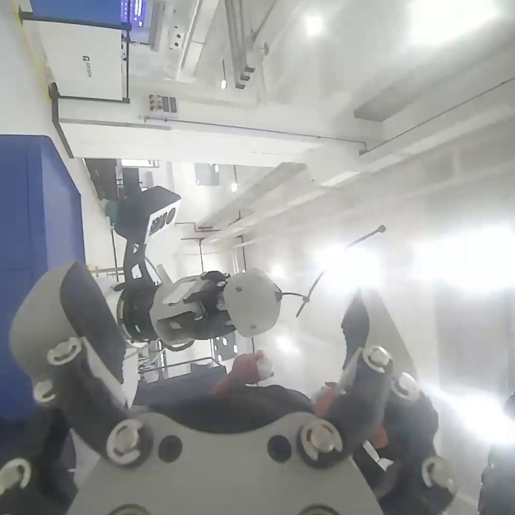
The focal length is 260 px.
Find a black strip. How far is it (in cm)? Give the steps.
Pixel: (54, 88)
Endpoints: (50, 86), (66, 151)
Apparent span = sqrt((66 - 50)^2 + (151 - 86)^2) = 67 px
Physical span: about 102.9 cm
Depth = focal length * physical span / apparent span = 260 * 102.9 / 67 = 399.3 cm
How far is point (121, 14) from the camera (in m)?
2.657
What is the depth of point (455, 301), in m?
5.169
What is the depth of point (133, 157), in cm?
518.2
